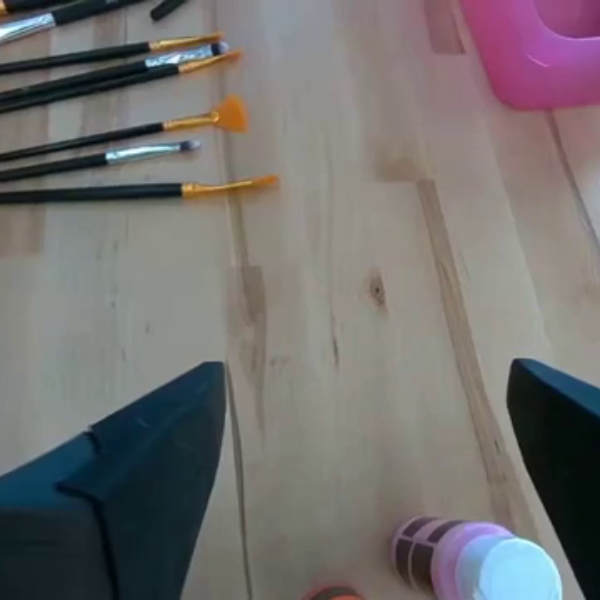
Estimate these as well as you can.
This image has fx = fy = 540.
The white cap at (x=507, y=569) — how far ahead of the fingertips along the approach axis?
(A) 27 mm (B) 53 mm
(A) 27 mm
Is the white cap at (x=507, y=569) left or right of the gripper, and by how much?
(A) left by 43 mm (B) right by 43 mm
(B) right by 43 mm
wrist cam says up or down from the gripper axis for the white cap at (x=507, y=569)?
(A) down (B) up
(A) down
